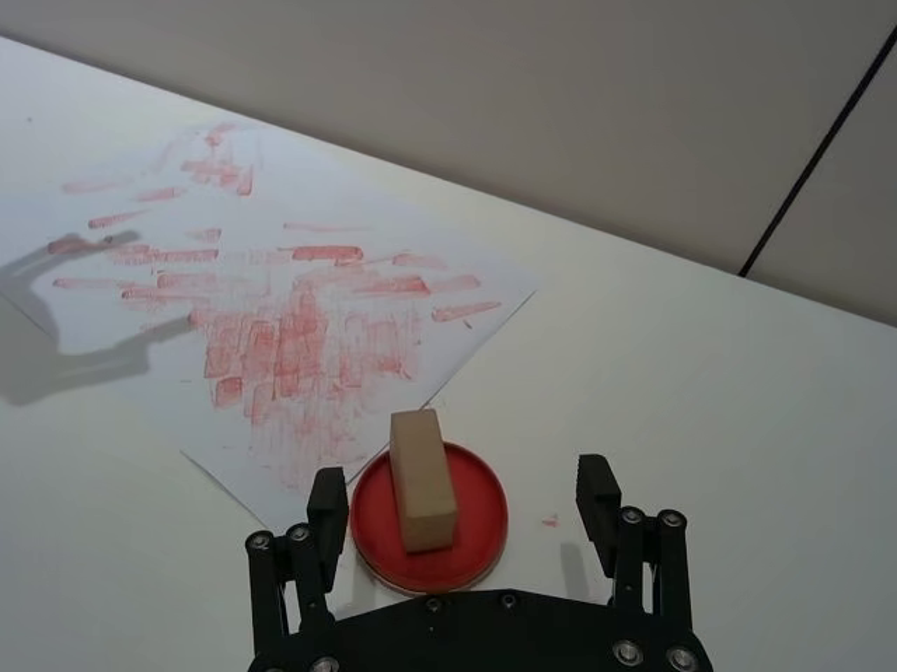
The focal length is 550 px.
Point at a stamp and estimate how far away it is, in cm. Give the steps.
Position in the image: (422, 478)
Opposite edges: (411, 410), (433, 549)
Apparent span = sqrt((433 - 411)^2 + (549 - 410)^2) = 141 px
Actual span: about 5.4 cm
Distance = focal length * actual span / apparent span = 550 * 5.4 / 141 = 21.1 cm
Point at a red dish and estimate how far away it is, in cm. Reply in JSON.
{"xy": [480, 508], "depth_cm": 23.2}
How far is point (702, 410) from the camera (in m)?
0.292
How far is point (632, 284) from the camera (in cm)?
35.2
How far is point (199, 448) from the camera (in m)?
0.246
